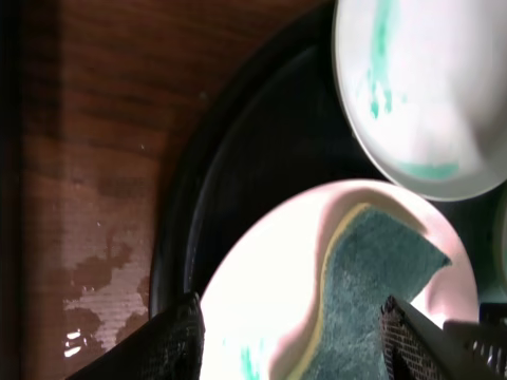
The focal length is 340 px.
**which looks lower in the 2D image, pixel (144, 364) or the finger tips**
Pixel (144, 364).

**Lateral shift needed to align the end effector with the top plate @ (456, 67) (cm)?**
10.3 cm to the right.

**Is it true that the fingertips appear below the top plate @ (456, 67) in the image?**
Yes.

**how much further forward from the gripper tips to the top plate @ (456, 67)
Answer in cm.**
~15.5 cm.

